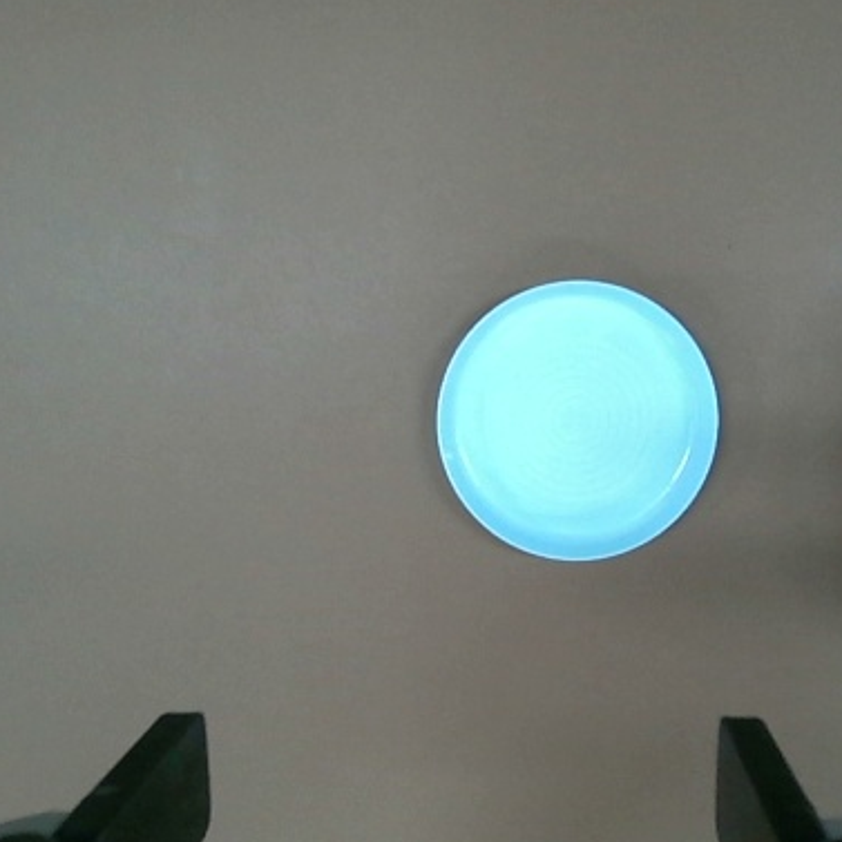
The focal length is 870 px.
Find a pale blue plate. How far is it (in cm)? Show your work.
Location: (577, 394)
Edge pixels: (438, 421), (718, 421)
Size in the image = 718 - 438 = 280 px
Actual size ≈ 18.6 cm
Distance from the camera = focal length × actual size / size in the image = 870 × 18.6 / 280 = 57.8 cm
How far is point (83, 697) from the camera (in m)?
0.611
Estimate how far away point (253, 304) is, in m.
0.583
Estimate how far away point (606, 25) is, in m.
0.566
